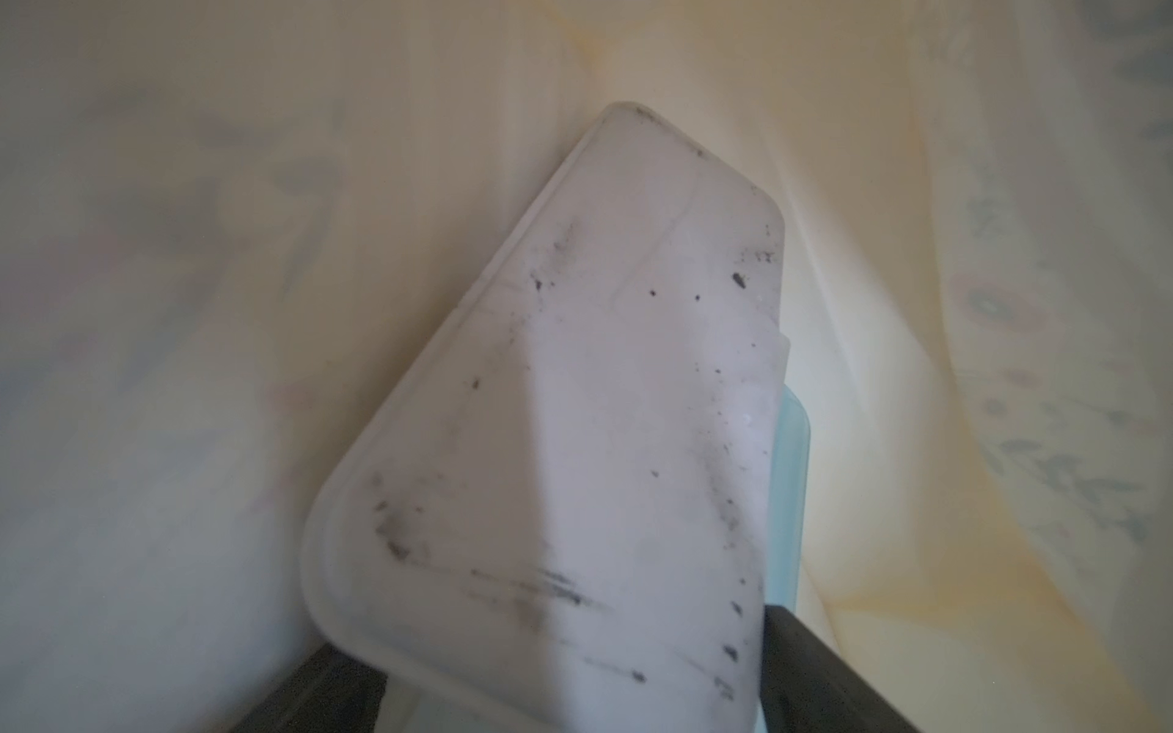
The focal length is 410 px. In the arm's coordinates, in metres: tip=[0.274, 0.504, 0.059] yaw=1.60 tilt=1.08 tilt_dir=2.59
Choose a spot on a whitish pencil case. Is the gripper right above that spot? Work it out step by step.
Whitish pencil case: pixel (572, 444)
Spot straight below the gripper: (573, 619)
Offset right in the picture ≈ -0.018 m
Offset up in the picture ≈ 0.033 m
Picture right, in the arm's axes = (cos(yaw), sin(yaw)) = (cos(1.60), sin(1.60)) = (-0.029, 1.000)
Picture up, in the arm's axes = (-sin(yaw), cos(yaw)) = (-1.000, -0.029)
Move = offset right × picture right + offset up × picture up = -0.018 × (-0.029, 1.000) + 0.033 × (-1.000, -0.029) = (-0.032, -0.019) m
New position = tip + move = (0.274, 0.504) + (-0.032, -0.019) = (0.242, 0.485) m
Length of the move = √((-0.032)² + (-0.019)²) = 0.037 m
Lined up (within 0.02 m)? 0.037 ≥ 0.02, so no
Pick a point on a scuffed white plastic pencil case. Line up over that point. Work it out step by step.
Scuffed white plastic pencil case: pixel (603, 413)
Spot straight below the gripper: (573, 619)
Offset right in the picture ≈ -0.012 m, after correcting for the viewing angle (in raw pixels, the point is right of the landing spot)
Offset up in the picture ≈ 0.039 m
Picture right, in the arm's axes = (cos(yaw), sin(yaw)) = (cos(1.60), sin(1.60)) = (-0.029, 1.000)
Picture up, in the arm's axes = (-sin(yaw), cos(yaw)) = (-1.000, -0.029)
Move = offset right × picture right + offset up × picture up = -0.012 × (-0.029, 1.000) + 0.039 × (-1.000, -0.029) = (-0.039, -0.013) m
New position = tip + move = (0.274, 0.504) + (-0.039, -0.013) = (0.235, 0.491) m
Length of the move = √((-0.039)² + (-0.013)²) = 0.041 m
Lined up before moving (within 0.02 m)? 0.041 ≥ 0.02, so no
